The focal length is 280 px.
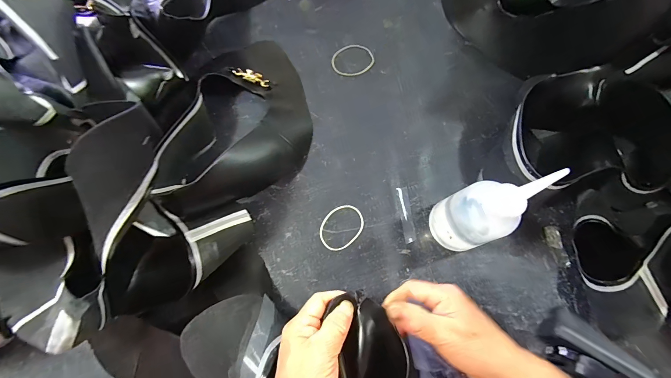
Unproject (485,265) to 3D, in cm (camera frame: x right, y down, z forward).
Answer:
(18.1, 9.2, 34.2)

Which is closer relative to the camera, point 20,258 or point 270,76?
point 20,258

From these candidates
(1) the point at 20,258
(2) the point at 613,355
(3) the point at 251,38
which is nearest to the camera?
(2) the point at 613,355

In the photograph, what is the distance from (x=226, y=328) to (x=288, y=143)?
0.21 metres

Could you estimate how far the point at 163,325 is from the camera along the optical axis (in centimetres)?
32.8

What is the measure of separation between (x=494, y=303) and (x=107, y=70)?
502 mm

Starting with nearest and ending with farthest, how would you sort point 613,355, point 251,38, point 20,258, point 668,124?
point 613,355, point 20,258, point 668,124, point 251,38

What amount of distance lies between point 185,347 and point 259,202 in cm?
16.8

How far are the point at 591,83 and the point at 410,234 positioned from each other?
0.26 metres

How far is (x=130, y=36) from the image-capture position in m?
0.34

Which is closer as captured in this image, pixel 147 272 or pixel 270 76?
pixel 147 272

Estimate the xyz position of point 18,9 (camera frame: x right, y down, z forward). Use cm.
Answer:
(-28.9, -16.4, 25.8)

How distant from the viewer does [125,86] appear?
311 millimetres

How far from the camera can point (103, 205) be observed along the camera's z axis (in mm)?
217

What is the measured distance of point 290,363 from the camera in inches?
8.60

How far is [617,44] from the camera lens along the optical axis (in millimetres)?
308

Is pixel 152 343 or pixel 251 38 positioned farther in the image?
pixel 251 38

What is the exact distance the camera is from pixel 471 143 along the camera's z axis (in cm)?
38.8

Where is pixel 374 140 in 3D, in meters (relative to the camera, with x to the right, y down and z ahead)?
(0.053, -0.066, 0.387)

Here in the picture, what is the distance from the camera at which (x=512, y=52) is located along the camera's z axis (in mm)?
403

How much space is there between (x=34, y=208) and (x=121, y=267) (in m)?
0.09

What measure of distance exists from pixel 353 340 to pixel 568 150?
35.0 centimetres

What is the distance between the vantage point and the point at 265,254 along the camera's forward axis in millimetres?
340
